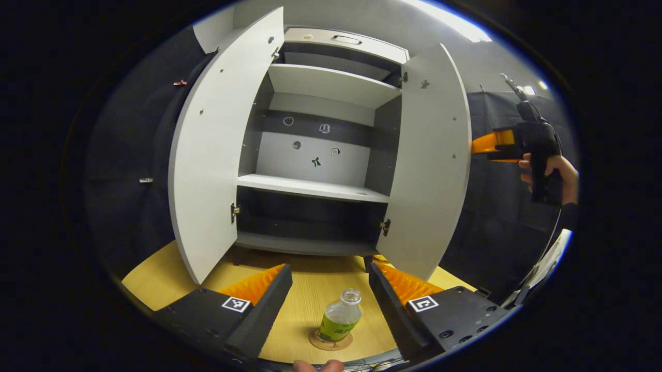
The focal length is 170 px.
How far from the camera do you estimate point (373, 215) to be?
0.568 metres

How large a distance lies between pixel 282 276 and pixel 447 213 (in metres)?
0.318

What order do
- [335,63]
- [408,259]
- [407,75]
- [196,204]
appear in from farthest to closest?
[335,63] → [407,75] → [408,259] → [196,204]

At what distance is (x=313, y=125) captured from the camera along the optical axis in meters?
0.678

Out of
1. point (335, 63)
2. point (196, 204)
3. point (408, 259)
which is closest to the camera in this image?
point (196, 204)

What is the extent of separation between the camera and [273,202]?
0.667m

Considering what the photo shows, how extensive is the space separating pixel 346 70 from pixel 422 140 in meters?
0.567

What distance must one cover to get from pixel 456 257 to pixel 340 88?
4.351 feet

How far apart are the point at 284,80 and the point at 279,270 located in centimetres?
69.7

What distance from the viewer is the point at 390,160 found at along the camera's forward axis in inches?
21.87

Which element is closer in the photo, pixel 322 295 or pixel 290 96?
pixel 322 295

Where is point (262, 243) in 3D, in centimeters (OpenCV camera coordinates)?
(-19.6, 18.2, 43.4)

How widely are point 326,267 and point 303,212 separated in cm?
28.2

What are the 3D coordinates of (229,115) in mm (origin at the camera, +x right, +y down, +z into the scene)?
(-214, -179, 273)

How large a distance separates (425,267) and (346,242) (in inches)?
11.72

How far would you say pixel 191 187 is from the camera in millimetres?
194

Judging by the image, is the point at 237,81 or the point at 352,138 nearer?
the point at 237,81

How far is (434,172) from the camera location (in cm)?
32.5

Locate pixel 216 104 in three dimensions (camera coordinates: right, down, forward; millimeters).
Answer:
(-202, -172, 205)

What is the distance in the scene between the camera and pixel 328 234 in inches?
22.85

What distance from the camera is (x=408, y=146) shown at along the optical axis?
43.6cm

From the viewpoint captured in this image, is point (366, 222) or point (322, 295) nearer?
point (322, 295)

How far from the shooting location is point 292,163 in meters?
0.695
